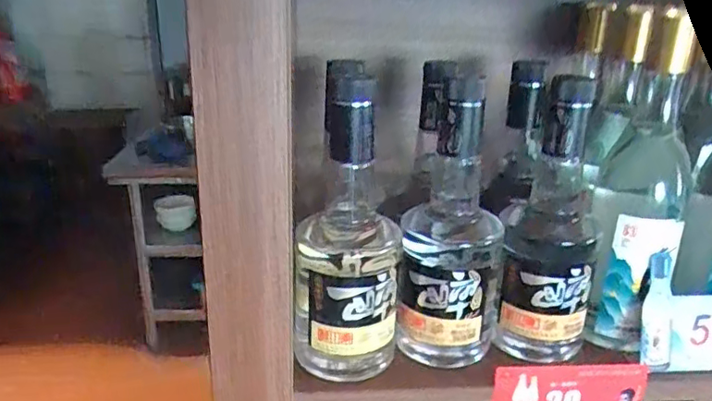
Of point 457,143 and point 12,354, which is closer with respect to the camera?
point 457,143

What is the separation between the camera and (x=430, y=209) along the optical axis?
475 millimetres

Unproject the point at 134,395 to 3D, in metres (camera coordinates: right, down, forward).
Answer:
(-0.775, 0.684, 2.010)

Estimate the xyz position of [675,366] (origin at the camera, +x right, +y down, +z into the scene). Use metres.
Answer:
(0.258, 0.134, 0.465)

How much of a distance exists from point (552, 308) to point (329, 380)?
0.602ft

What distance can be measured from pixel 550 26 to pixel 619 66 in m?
0.114

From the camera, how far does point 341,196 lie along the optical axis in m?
0.436

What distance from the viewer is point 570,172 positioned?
44.3cm

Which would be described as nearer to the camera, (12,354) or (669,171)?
(669,171)

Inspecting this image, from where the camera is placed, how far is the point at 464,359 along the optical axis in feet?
1.548

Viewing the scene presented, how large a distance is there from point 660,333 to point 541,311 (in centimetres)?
10.1

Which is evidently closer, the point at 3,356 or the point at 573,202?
the point at 573,202

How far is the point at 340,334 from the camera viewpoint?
42.0 cm

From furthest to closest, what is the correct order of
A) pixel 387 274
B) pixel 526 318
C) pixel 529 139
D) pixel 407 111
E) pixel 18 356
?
pixel 18 356 → pixel 407 111 → pixel 529 139 → pixel 526 318 → pixel 387 274

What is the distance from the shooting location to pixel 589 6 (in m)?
0.554

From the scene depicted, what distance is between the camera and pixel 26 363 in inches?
88.33

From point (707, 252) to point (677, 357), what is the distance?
3.56 inches

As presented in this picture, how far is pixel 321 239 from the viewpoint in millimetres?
457

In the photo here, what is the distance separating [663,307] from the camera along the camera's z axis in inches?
18.09

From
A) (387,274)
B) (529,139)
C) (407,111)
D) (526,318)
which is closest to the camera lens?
(387,274)

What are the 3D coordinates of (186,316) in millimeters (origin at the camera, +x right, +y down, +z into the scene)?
(-711, 486, 2406)

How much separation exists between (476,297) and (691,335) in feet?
0.600

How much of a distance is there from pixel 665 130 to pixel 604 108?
91 millimetres
